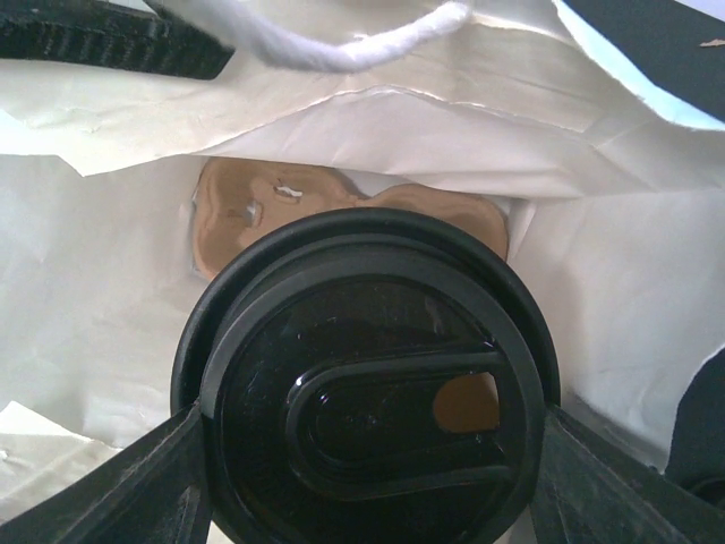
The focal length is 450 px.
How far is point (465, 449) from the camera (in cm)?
9.3
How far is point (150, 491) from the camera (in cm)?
7.3
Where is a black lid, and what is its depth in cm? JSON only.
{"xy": [323, 346], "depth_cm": 9.0}
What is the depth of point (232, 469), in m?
0.09
